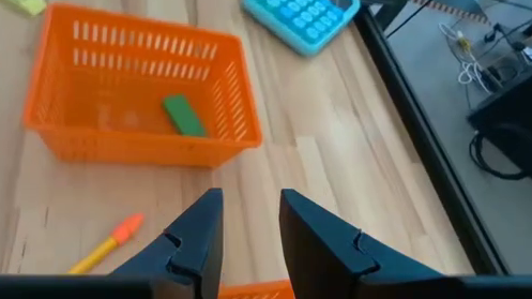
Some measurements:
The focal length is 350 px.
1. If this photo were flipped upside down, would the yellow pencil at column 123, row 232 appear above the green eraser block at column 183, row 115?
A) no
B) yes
B
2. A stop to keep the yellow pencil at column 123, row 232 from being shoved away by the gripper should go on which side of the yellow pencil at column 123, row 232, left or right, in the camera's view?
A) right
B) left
B
